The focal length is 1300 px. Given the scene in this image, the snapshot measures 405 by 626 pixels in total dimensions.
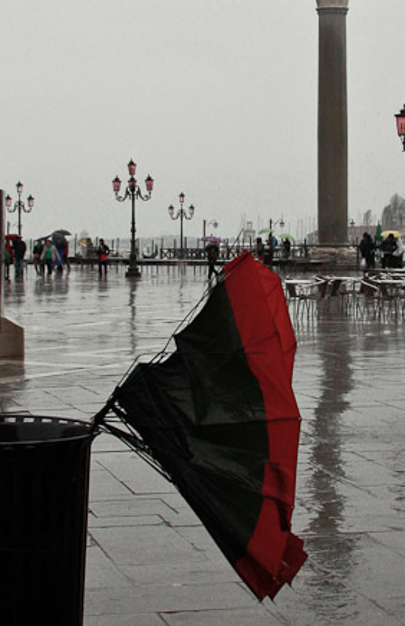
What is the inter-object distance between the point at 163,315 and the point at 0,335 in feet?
28.7

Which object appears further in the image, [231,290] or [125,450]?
[125,450]

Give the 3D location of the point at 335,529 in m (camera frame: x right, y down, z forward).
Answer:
(0.60, 0.97, 5.90)

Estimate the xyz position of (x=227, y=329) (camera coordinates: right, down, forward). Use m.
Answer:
(0.07, 0.04, 3.54)

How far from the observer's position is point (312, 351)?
15.4 meters

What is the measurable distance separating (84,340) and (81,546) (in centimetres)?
1325

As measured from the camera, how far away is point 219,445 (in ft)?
11.5

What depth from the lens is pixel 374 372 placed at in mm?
12845

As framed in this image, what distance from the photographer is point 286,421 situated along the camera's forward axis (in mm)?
3477

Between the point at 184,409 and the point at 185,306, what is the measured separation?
2179 centimetres

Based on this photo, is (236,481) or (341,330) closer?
(236,481)

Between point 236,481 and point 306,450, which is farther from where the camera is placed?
point 306,450

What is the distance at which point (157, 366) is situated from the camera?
356 centimetres

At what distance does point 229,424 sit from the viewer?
3495 millimetres

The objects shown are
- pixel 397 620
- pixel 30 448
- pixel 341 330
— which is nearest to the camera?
pixel 30 448

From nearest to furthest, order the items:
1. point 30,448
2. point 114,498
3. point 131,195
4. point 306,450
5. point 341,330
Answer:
point 30,448 → point 114,498 → point 306,450 → point 341,330 → point 131,195

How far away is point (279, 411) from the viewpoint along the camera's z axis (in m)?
3.48

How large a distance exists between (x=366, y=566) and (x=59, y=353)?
32.4 feet

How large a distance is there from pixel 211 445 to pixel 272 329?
350 mm

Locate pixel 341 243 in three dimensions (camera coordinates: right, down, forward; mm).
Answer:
(4018, -2020, 37704)

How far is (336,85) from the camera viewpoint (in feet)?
117

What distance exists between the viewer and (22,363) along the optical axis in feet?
44.2

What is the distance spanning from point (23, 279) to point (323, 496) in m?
37.0
